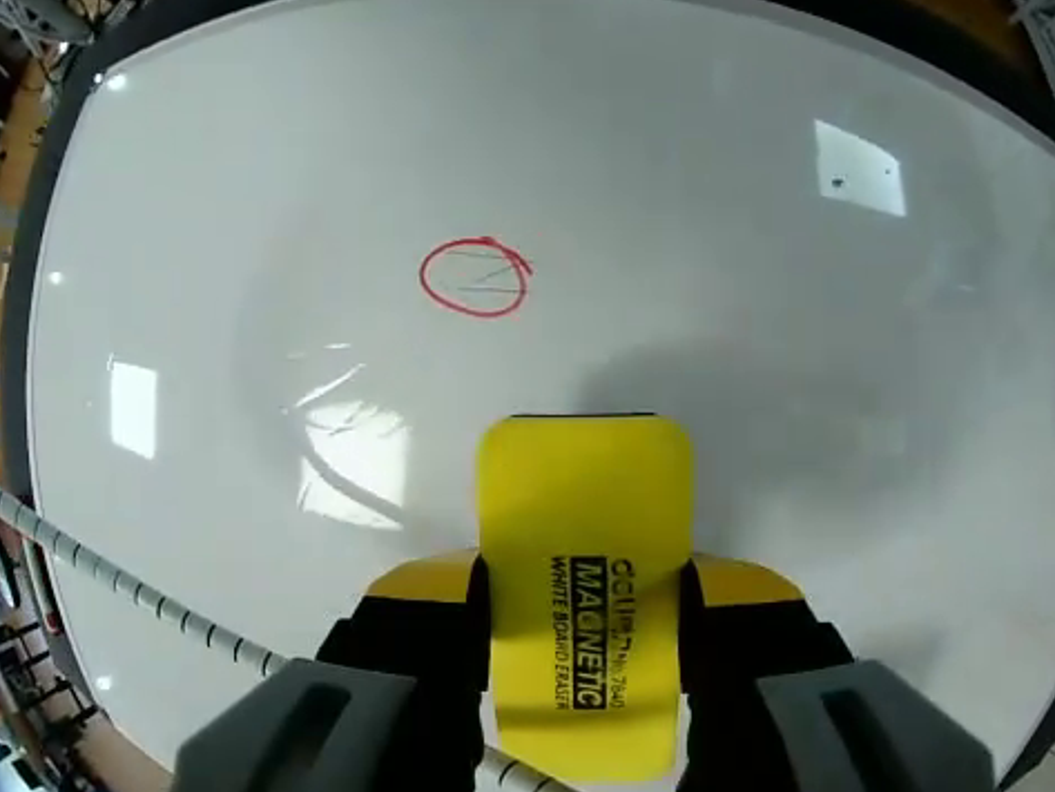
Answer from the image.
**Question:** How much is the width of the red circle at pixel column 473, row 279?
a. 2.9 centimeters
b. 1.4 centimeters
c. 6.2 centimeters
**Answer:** a.

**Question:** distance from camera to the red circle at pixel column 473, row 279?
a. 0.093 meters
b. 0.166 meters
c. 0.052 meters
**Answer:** b.

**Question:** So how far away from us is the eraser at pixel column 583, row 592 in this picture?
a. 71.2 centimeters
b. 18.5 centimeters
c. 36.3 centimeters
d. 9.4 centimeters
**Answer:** d.

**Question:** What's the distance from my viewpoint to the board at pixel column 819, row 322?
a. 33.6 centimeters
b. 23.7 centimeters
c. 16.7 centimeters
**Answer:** c.

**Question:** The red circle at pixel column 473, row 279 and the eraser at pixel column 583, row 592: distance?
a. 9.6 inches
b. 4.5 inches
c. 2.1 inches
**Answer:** b.

